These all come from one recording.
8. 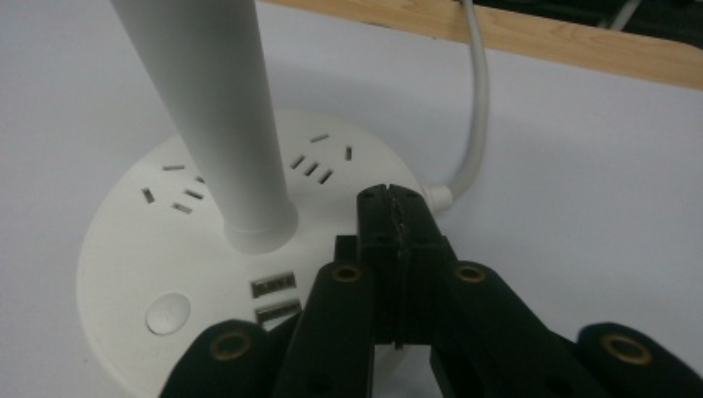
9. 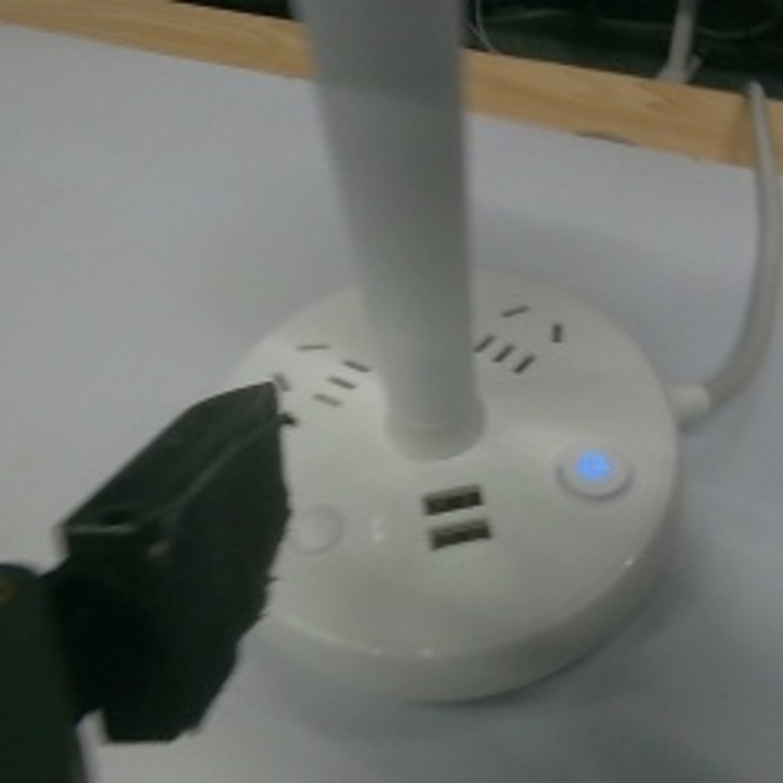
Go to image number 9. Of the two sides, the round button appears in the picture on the right.
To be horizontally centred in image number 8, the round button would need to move right.
